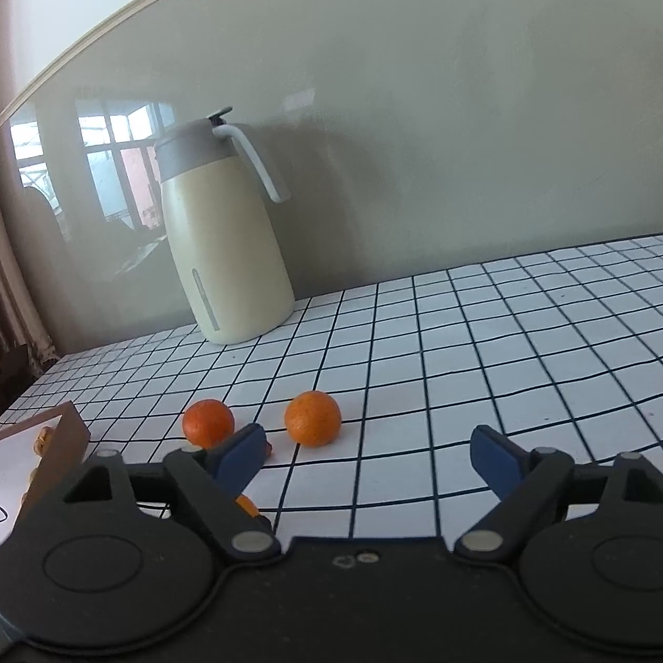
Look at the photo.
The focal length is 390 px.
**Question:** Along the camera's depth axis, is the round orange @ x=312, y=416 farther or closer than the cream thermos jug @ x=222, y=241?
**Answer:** closer

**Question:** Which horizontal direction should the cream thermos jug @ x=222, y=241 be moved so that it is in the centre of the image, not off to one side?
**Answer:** right

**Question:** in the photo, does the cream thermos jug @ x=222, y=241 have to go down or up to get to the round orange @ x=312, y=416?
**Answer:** down

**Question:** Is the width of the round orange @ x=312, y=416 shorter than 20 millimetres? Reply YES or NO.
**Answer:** NO

